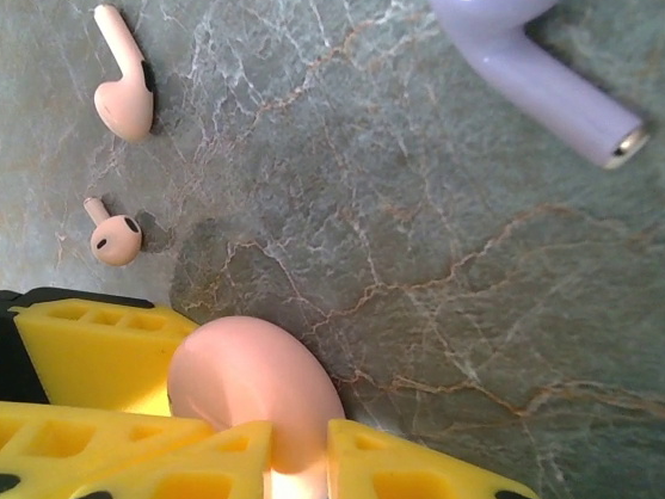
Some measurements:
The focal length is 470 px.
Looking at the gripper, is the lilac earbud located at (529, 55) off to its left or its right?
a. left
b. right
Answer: b.
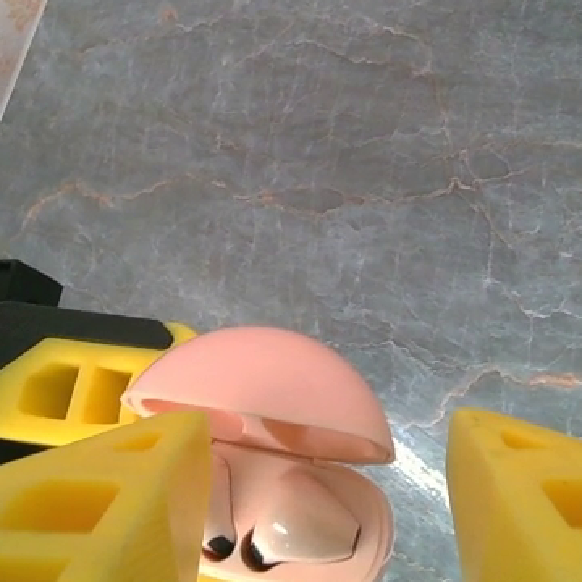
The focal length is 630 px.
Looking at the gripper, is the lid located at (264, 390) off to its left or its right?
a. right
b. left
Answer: b.
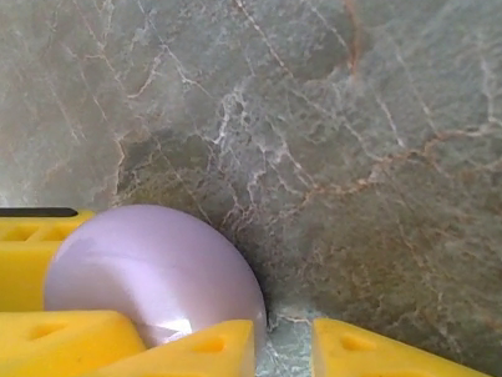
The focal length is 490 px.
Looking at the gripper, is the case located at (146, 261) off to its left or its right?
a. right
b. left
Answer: b.
